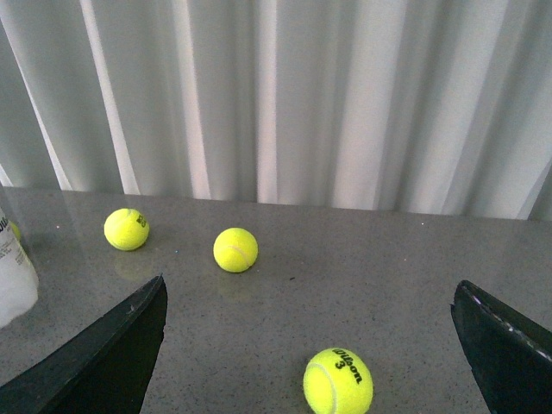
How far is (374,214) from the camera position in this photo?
27.39 inches

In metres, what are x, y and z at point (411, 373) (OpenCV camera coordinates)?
(0.153, 0.183, 0.386)

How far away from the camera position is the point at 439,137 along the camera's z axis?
64.4 cm

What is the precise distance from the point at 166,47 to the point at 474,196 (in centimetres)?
68.2

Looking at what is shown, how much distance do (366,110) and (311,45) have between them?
149mm

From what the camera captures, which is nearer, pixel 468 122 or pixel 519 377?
pixel 519 377

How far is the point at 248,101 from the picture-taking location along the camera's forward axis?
64.2cm

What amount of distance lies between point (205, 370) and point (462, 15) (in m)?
0.64

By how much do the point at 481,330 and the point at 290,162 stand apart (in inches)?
23.82

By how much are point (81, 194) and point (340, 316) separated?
0.60 metres

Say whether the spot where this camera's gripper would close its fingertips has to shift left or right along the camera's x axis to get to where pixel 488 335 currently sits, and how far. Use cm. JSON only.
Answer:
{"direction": "right", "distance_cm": 4.4}

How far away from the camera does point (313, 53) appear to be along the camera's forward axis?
0.58m

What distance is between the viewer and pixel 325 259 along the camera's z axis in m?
0.56

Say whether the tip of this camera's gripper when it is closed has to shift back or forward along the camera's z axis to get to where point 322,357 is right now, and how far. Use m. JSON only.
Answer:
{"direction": "forward", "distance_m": 0.234}

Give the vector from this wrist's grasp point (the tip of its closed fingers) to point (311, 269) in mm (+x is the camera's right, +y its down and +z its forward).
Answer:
(48, 69, 441)

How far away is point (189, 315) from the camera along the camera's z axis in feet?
1.50

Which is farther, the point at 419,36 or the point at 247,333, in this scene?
the point at 419,36

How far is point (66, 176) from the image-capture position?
0.72 meters

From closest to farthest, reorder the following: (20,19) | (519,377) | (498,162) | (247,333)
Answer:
(519,377), (247,333), (20,19), (498,162)

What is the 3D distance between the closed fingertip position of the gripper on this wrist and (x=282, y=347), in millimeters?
343

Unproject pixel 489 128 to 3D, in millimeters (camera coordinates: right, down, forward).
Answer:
(402, -157, 643)

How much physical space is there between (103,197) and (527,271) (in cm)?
80.8

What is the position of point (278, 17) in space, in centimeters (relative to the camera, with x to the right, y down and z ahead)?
(0.3, -30.2, 53.3)

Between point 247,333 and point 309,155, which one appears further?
point 309,155

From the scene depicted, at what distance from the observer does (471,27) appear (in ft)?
1.79

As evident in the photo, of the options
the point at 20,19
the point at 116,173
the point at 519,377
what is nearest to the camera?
the point at 519,377

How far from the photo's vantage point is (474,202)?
73.6cm
